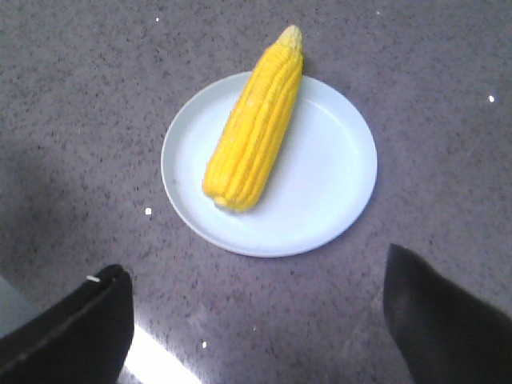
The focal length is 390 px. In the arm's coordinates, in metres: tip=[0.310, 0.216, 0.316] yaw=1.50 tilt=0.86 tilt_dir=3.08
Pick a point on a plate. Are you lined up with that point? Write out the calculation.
Plate: pixel (318, 188)
Going straight down, the gripper lands at: (267, 356)
Error right in the picture ≈ 0.049 m
Error up in the picture ≈ 0.133 m
Picture right, in the arm's axes = (cos(yaw), sin(yaw)) = (cos(1.50), sin(1.50)) = (0.071, 0.997)
Picture up, in the arm's axes = (-sin(yaw), cos(yaw)) = (-0.997, 0.071)
Move = error right * picture right + error up * picture up = 0.049 * (0.071, 0.997) + 0.133 * (-0.997, 0.071) = (-0.129, 0.058) m
Target = tip + move = (0.310, 0.216) + (-0.129, 0.058) = (0.181, 0.274) m
Distance to move = sqrt((-0.129)^2 + 0.058^2) = 0.141 m
Lined up (within 0.02 m)? 0.141 >= 0.02, so no
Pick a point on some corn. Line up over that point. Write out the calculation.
Corn: pixel (238, 167)
Going straight down, the gripper lands at: (267, 356)
Error right in the picture ≈ -0.018 m
Error up in the picture ≈ 0.128 m
Picture right, in the arm's axes = (cos(yaw), sin(yaw)) = (cos(1.50), sin(1.50)) = (0.071, 0.997)
Picture up, in the arm's axes = (-sin(yaw), cos(yaw)) = (-0.997, 0.071)
Move = error right * picture right + error up * picture up = -0.018 * (0.071, 0.997) + 0.128 * (-0.997, 0.071) = (-0.129, -0.009) m
Target = tip + move = (0.310, 0.216) + (-0.129, -0.009) = (0.181, 0.207) m
Distance to move = sqrt((-0.129)^2 + (-0.009)^2) = 0.129 m
Already lined up (within 0.02 m)? 0.129 >= 0.02, so no
